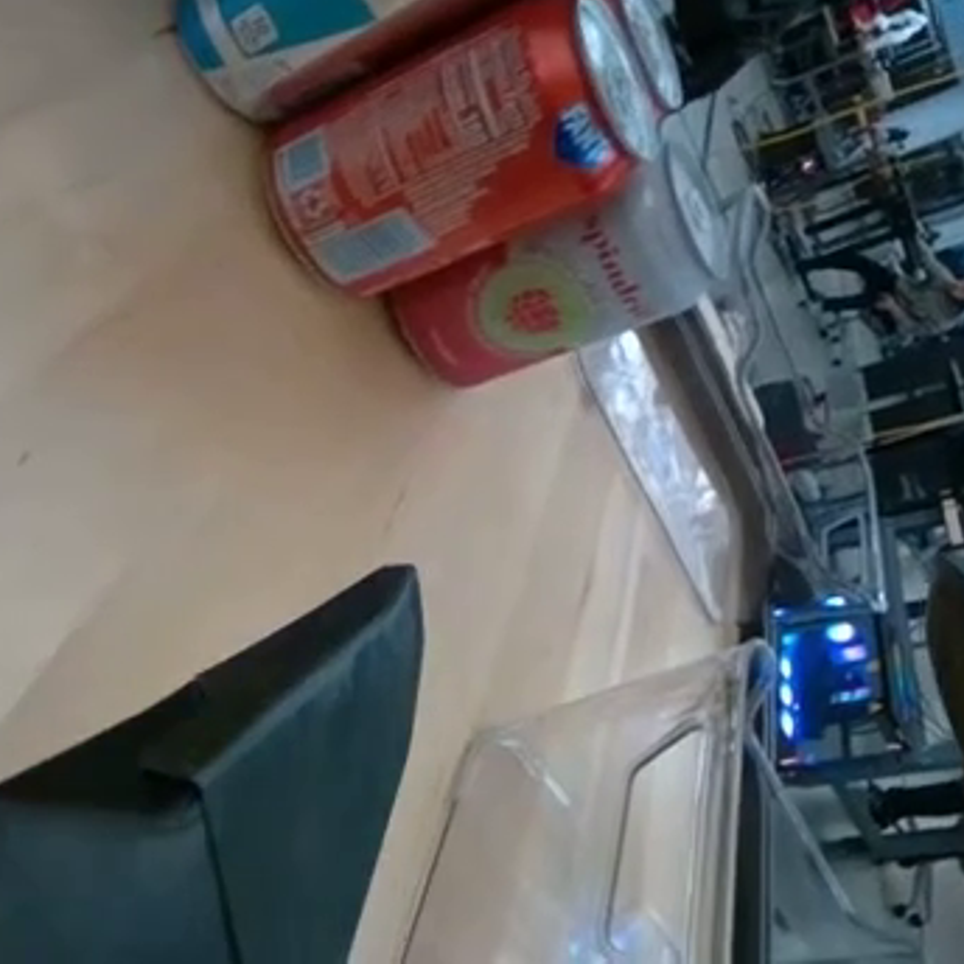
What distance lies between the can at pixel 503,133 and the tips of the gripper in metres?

0.19 meters

